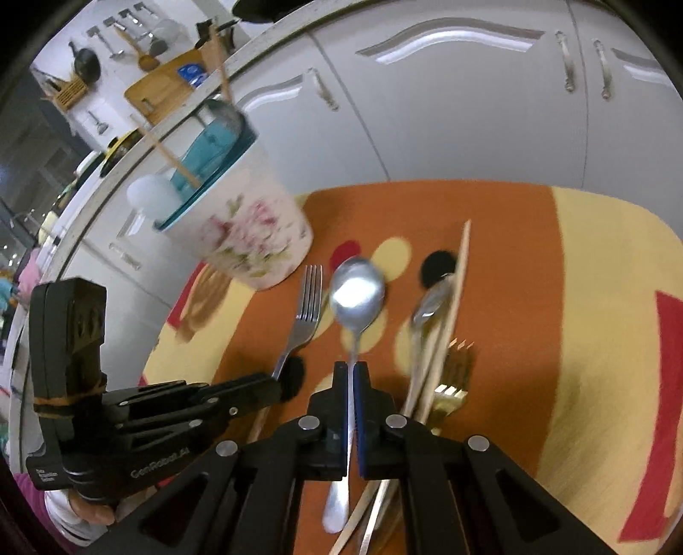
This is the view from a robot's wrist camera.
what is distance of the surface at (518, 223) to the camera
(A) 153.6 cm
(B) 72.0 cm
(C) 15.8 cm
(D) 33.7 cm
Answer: (C)
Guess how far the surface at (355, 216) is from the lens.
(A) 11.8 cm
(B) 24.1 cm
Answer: (B)
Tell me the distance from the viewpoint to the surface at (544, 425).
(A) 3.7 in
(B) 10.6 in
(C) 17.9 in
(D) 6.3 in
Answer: (A)
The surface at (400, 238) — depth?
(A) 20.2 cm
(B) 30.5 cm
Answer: (A)
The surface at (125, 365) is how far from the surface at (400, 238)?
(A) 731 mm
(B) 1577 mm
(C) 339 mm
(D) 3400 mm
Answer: (A)
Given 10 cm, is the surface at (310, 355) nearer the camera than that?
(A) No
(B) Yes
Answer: (A)
